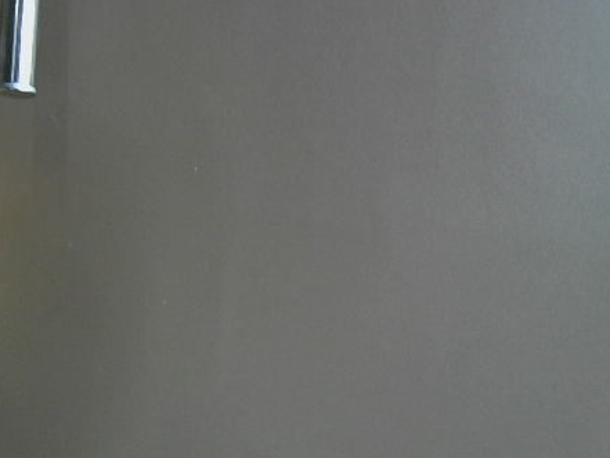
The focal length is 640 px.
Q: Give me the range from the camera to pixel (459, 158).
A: I'd estimate 35.5 cm.
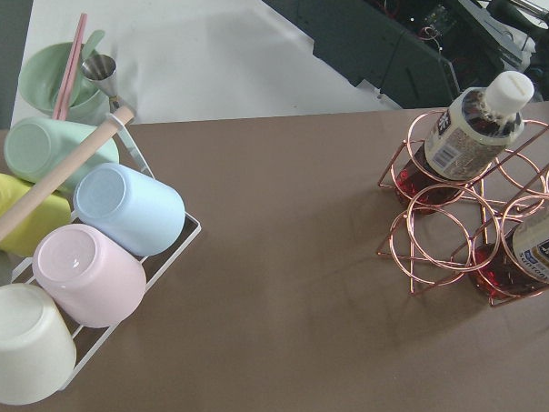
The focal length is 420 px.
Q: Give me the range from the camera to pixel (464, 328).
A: I'd estimate 47.0 cm.
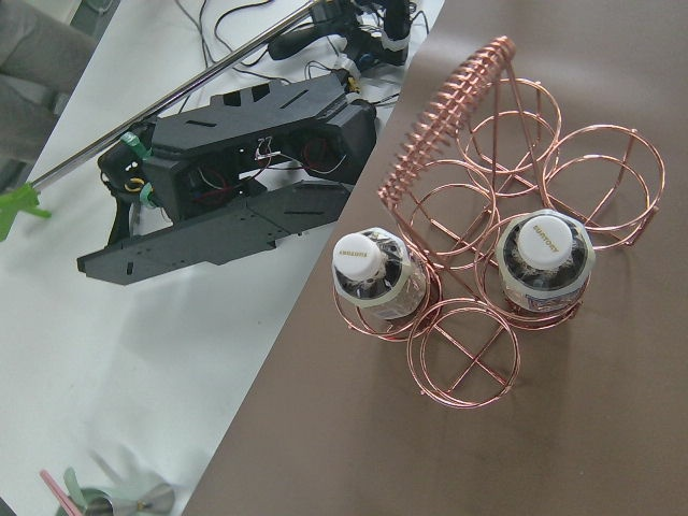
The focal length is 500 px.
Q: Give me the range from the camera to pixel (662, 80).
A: I'd estimate 47.5 cm.
